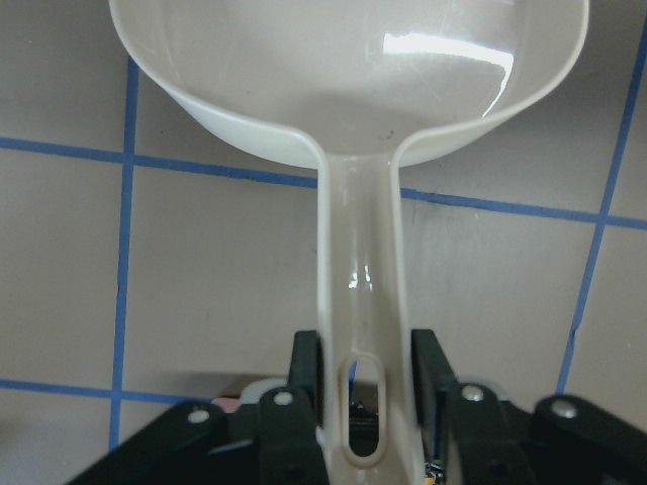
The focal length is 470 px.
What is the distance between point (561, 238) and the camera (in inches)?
19.26

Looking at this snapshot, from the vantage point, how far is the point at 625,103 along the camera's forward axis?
0.466m

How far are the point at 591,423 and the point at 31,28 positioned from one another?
502 mm

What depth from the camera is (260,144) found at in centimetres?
17.7

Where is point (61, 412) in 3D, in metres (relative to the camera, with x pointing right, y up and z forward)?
(-0.279, -0.177, 0.487)

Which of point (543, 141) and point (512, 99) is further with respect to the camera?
point (543, 141)

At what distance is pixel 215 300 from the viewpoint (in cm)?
47.4

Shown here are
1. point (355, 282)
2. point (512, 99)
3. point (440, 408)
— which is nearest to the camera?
point (440, 408)

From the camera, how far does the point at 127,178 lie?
44.4 cm

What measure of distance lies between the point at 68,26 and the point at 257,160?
200 mm

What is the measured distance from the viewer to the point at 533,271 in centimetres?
49.4

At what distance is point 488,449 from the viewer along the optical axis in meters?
0.090

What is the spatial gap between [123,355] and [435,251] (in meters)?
0.333

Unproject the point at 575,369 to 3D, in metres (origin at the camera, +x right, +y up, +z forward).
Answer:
(0.270, -0.142, 0.522)

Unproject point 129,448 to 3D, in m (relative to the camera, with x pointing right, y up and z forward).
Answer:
(-0.040, -0.041, 0.093)

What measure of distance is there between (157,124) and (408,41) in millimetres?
281

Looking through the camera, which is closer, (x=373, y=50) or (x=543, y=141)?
(x=373, y=50)

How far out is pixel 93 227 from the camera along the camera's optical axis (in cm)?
45.1

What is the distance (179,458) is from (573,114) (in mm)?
488

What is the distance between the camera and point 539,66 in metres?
0.210

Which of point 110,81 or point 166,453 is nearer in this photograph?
point 166,453

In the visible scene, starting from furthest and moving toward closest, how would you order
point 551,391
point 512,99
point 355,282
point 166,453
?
point 551,391 > point 512,99 > point 355,282 > point 166,453

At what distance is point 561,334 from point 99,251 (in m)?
0.485
